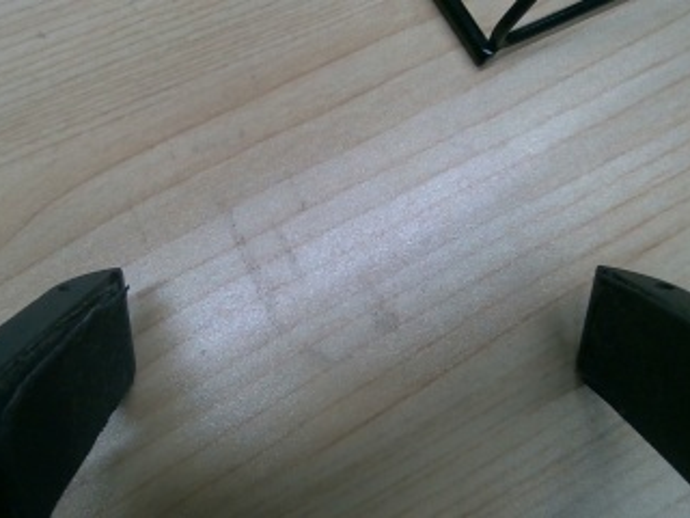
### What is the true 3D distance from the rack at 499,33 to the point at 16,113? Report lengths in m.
My estimate is 0.120 m.

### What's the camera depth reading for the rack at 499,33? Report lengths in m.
0.115 m or so.

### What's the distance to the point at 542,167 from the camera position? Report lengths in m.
Approximately 0.114 m.

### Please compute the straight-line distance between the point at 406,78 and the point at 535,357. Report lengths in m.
~0.072 m

